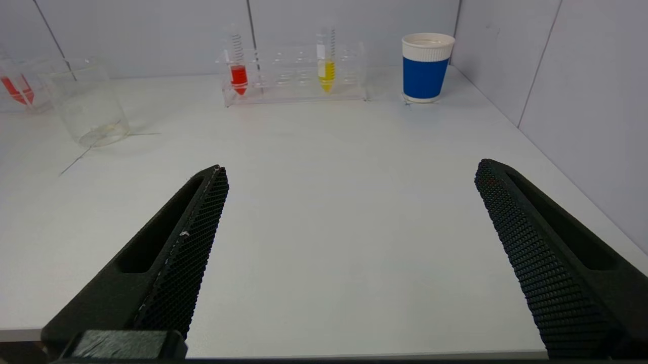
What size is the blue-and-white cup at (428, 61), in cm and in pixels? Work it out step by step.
Physical span ~ 11.0 cm
Opposite edges: (428, 33), (428, 102)
Span in pixels = 102 - 33 = 69 px
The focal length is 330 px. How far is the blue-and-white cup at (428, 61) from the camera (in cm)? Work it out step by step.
Depth = focal length * physical span / span in pixels = 330 * 11.0 / 69 = 52.6 cm
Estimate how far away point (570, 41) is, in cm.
34.8
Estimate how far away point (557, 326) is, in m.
0.08
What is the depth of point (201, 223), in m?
0.10
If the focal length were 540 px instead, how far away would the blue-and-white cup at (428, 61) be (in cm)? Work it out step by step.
Depth = focal length * physical span / span in pixels = 540 * 11.0 / 69 = 86.1 cm
